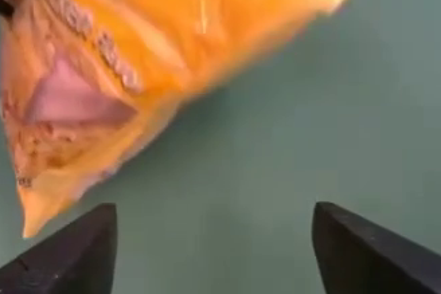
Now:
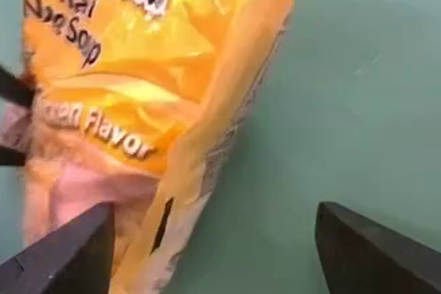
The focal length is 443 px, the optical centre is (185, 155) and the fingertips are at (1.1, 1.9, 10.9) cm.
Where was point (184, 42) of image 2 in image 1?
[206, 22]
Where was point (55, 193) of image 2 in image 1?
[44, 86]
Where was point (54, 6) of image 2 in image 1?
out of view
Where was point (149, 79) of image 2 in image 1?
[164, 34]
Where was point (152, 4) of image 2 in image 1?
out of view
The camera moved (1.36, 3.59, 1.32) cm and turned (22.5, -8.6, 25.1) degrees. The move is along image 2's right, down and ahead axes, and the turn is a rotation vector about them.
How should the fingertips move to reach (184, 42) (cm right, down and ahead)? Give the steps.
In image 1: (206, 22)
Lens distortion: small
With the camera's turn undone = (206, 22) rotated by (-22.5, 8.6, -25.1) degrees = (250, 184)
Parallax in y = 184 - 42 = 142 px
Pixels from centre = 184 - 155 = 29 px
Depth = (focal length * move down - pixels from centre * move ahead) / parallax = (443 * 3.59 - 29 * 1.32) / 142 = (1590.37 - 38.28) / 142 = 1552.09 / 142 = 10.9 cm
Right of the camera = (x - centre x) * depth / focal length = (184 - 185) * 10.9 / 443 = 0.0 cm
Down from the camera = (y - centre y) * depth / focal length = (42 - 155) * 10.9 / 443 = -2.8 cm
From the fingertips = (right, down, depth) - fingertips = (0.0, -2.8, 10.9) - (1.1, 1.9, 10.9) = (-1.1, -4.7, 0.0) cm
Between the fingers? no
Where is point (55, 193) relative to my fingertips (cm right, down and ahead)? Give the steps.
In image 1: (44, 86)
Lens distortion: small
With the camera's turn undone = (44, 86) rotated by (-22.5, 8.6, -25.1) degrees = (131, 310)
Parallax in y = 310 - 193 = 117 px
Pixels from centre = 310 - 155 = 155 px
Depth = (focal length * move down - pixels from centre * move ahead) / parallax = (443 * 3.59 - 155 * 1.32) / 117 = (1590.37 - 204.6) / 117 = 1385.77 / 117 = 11.8 cm
Right of the camera = (x - centre x) * depth / focal length = (55 - 185) * 11.8 / 443 = -3.5 cm
Down from the camera = (y - centre y) * depth / focal length = (193 - 155) * 11.8 / 443 = 1.0 cm
From the fingertips = (right, down, depth) - fingertips = (-3.5, 1.0, 11.8) - (1.1, 1.9, 10.9) = (-4.6, -0.9, 0.9) cm
Between the fingers? maybe
